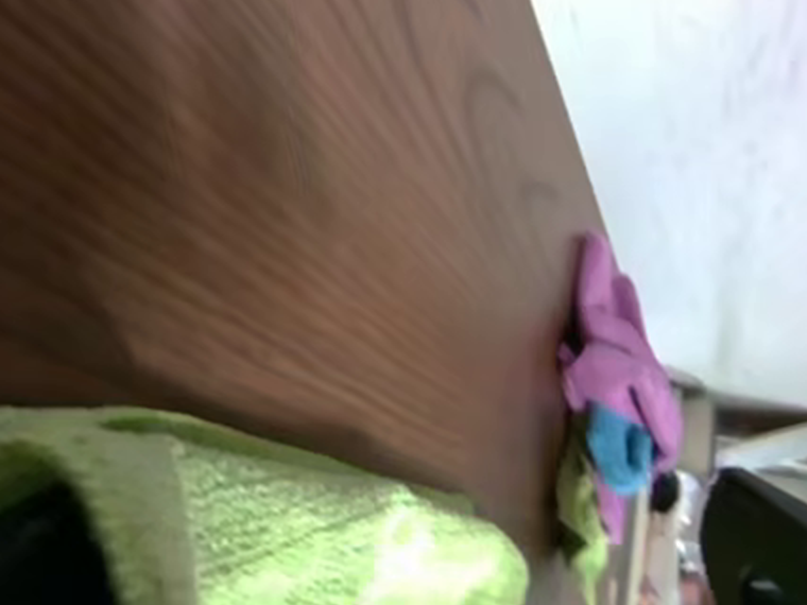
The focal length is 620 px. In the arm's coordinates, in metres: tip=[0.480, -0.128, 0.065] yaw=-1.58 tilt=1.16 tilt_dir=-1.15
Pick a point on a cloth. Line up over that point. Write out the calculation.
Cloth: at (617, 377)
Going straight down, the gripper lands at: (86, 431)
Offset right in the picture: about 0.411 m
Offset up in the picture: about -0.062 m, ignoring height (the point only appears above the landing spot because of the viewpoint)
Picture right, in the arm's axes = (cos(yaw), sin(yaw)) = (cos(-1.58), sin(-1.58)) = (-0.009, -1.000)
Picture up, in the arm's axes = (-sin(yaw), cos(yaw)) = (1.000, -0.009)
Move = offset right * picture right + offset up * picture up = 0.411 * (-0.009, -1.000) + (-0.062) * (1.000, -0.009) = (-0.066, -0.410) m
Target = tip + move = (0.480, -0.128) + (-0.066, -0.410) = (0.414, -0.538) m
Distance to move = sqrt((-0.066)^2 + (-0.410)^2) = 0.415 m
Lined up to begin with (within 0.02 m)? 0.415 >= 0.02, so no
